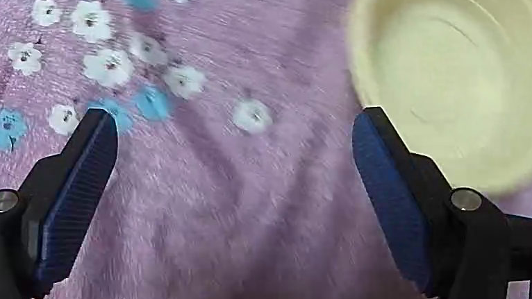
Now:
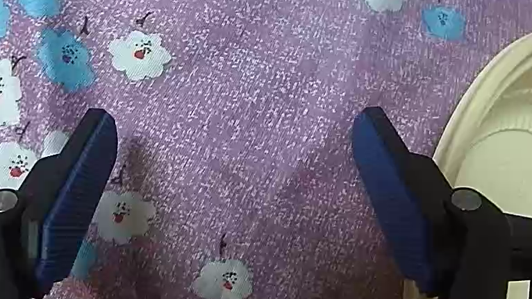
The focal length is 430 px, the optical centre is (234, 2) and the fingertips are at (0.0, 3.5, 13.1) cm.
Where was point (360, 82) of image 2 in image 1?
out of view
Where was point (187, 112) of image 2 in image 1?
[215, 17]
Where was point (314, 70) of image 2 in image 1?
out of view
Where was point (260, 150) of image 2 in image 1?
[262, 33]
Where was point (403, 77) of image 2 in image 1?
out of view
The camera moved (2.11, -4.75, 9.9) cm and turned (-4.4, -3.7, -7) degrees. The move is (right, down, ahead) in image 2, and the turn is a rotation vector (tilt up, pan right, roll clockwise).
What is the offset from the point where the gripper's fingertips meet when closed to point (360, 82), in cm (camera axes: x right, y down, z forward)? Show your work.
In image 1: out of view, so can't triangulate
Depth by eye ≈ 14.9 cm
Right of the camera ≈ 4.6 cm
Down from the camera ≈ 2.9 cm
Offset = (right, down, depth) - fingertips = (4.6, 2.9, 14.9) - (0.0, 3.5, 13.1) = (4.6, -0.6, 1.8) cm
Between the fingers? no
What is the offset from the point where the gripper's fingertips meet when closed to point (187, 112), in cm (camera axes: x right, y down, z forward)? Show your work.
In image 1: (215, 17)
Lens distortion: small
With the camera's turn undone = (215, 17) rotated by (4.4, 3.7, 7) degrees = (243, -17)
Parallax in y = -17 - 112 = -129 px
Pixels from centre = -17 - 2 = -19 px
Depth = (focal length * move down - pixels from centre * move ahead) / parallax = (430 * (-4.75) - (-19) * 9.9) / (-129) = (-2042.5 - (-188.1)) / (-129) = -1854.4 / (-129) = 14.4 cm
Right of the camera = (x - centre x) * depth / focal length = (187 - 234) * 14.4 / 430 = -1.6 cm
Down from the camera = (y - centre y) * depth / focal length = (112 - 2) * 14.4 / 430 = 3.7 cm
Offset = (right, down, depth) - fingertips = (-1.6, 3.7, 14.4) - (0.0, 3.5, 13.1) = (-1.6, 0.2, 1.3) cm
Between the fingers? maybe
